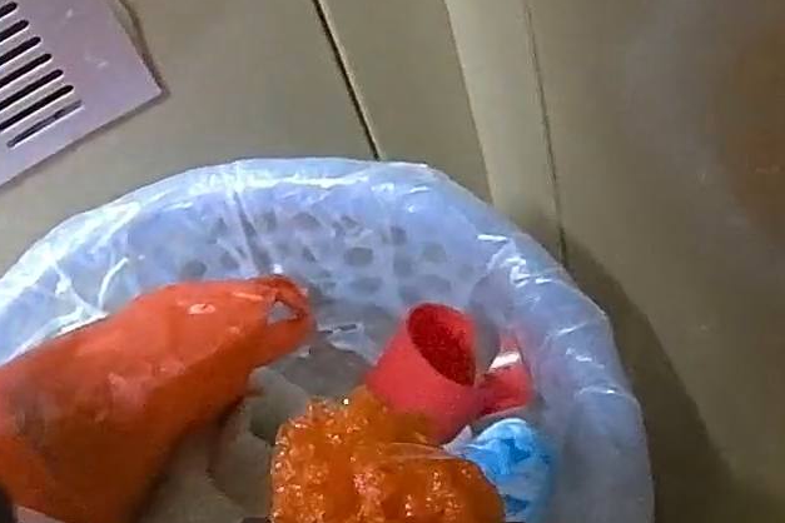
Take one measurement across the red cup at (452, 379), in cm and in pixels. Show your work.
True span ≈ 3.9 cm
Endpoints: (393, 336), (498, 414)
Span in the image = √((498 - 393)² + (414 - 336)²) = 131 px
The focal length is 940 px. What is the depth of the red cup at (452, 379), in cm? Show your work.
Distance from the camera = focal length · true span / span in the image = 940 · 3.9 / 131 = 28.0 cm
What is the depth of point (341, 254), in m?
0.321
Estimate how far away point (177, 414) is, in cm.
26.3
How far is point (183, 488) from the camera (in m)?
0.260
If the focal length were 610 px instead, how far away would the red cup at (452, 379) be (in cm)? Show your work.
Distance from the camera = focal length · true span / span in the image = 610 · 3.9 / 131 = 18.2 cm
